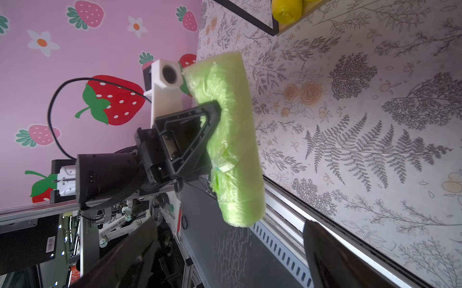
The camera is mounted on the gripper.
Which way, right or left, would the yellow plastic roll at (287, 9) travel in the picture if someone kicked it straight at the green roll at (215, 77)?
Left.
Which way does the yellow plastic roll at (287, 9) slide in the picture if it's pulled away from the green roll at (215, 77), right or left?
Right.
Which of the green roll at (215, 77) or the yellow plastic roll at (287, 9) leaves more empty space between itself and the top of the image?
The green roll.
